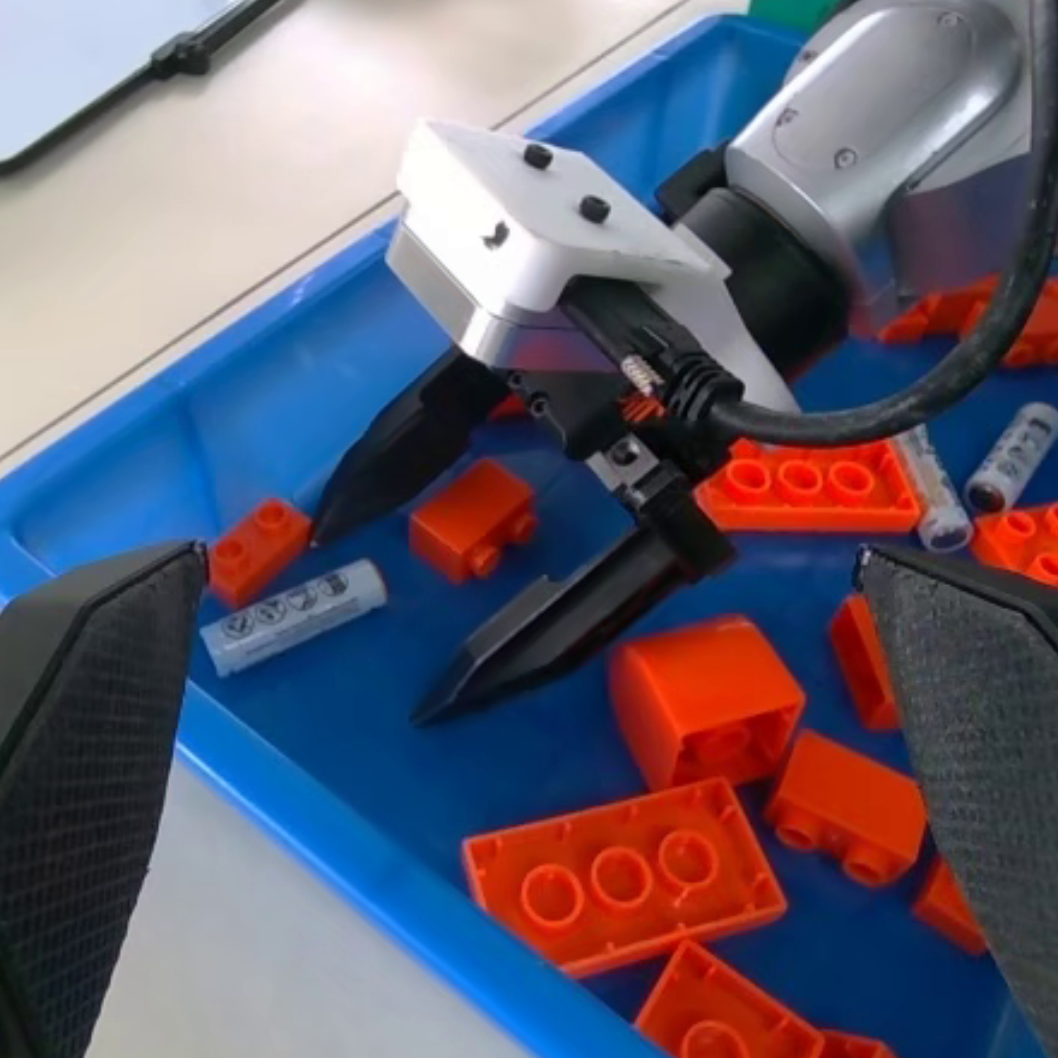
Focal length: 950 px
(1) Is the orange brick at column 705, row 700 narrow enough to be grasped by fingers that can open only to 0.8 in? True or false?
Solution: False
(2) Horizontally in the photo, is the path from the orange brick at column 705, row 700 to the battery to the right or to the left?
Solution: left
